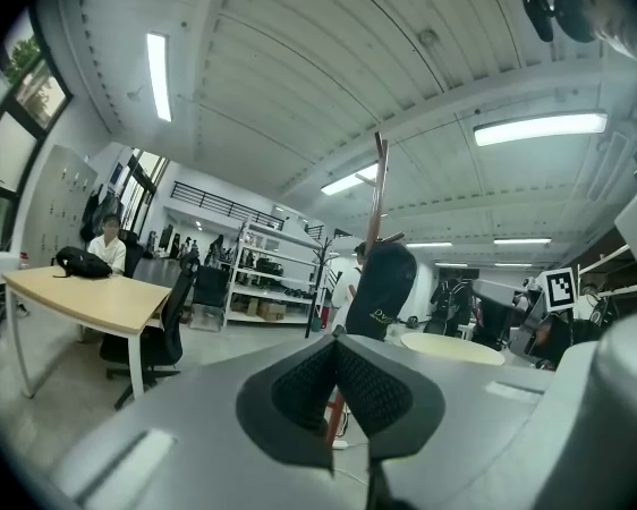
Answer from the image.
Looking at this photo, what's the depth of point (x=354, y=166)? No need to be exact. That's 236 centimeters.
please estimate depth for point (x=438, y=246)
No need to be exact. Around 408 centimeters.
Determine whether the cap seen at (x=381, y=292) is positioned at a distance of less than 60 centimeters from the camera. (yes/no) Yes
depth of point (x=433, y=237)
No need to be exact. Depth: 405 centimeters.
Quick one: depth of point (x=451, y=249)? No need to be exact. I'd estimate 402 centimeters.
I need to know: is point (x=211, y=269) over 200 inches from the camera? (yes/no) No
